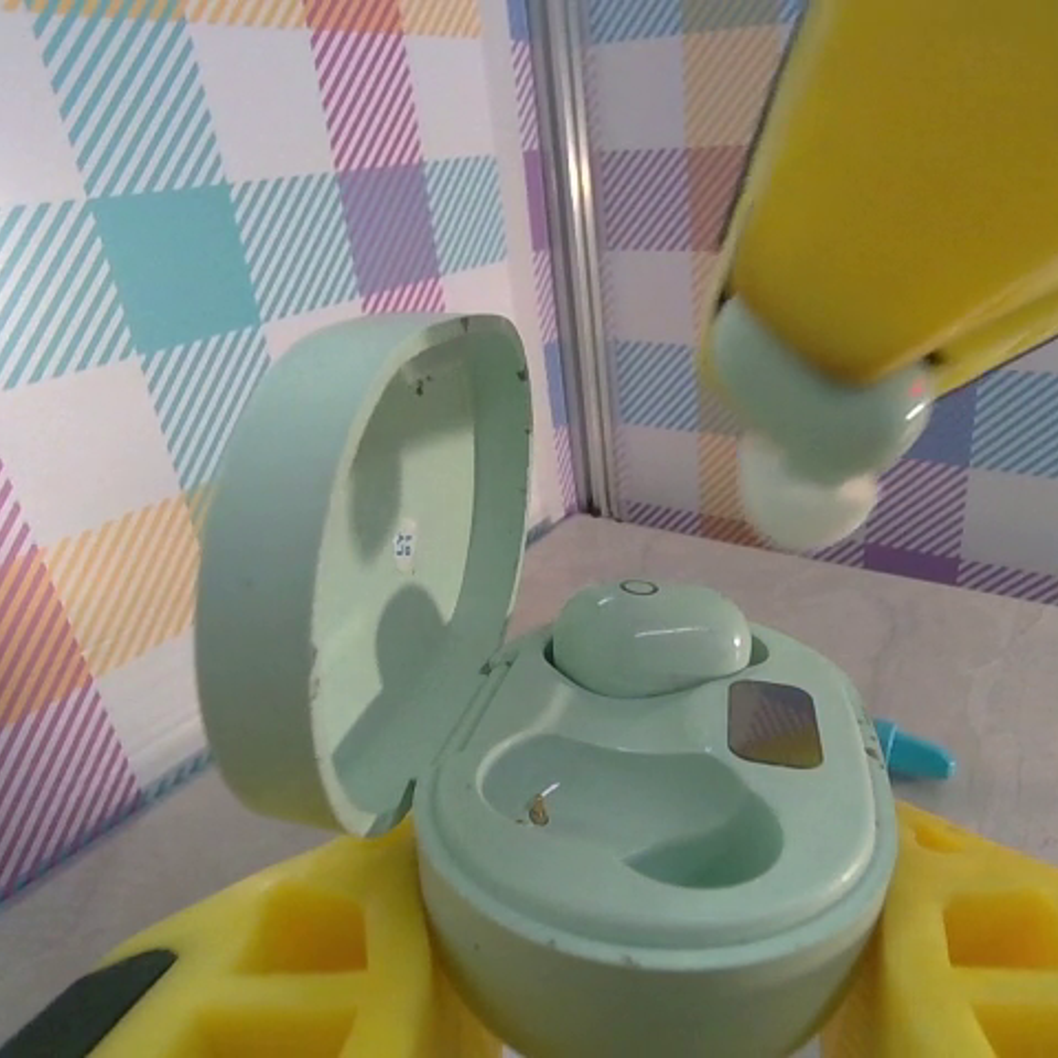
Counting items across the picture from one side, which side, left or right, should you count from for the earbud near (x=633, y=638) to be counted after the lid?
Answer: left
If this photo were turned upside down, would the earbud near (x=633, y=638) show up to the right or left of the lid?
Answer: left
